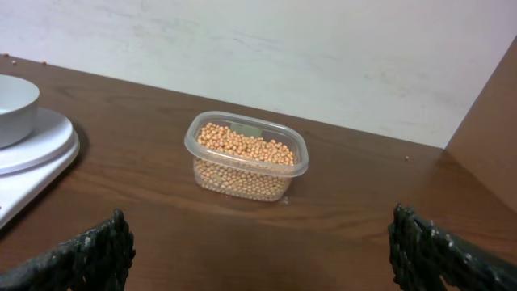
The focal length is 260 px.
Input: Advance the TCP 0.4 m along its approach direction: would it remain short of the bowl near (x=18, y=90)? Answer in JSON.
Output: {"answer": false}
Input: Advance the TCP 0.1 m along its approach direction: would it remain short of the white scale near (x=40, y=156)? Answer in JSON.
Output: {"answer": true}
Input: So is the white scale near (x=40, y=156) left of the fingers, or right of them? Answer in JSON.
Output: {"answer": "left"}
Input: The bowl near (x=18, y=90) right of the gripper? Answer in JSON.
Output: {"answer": false}
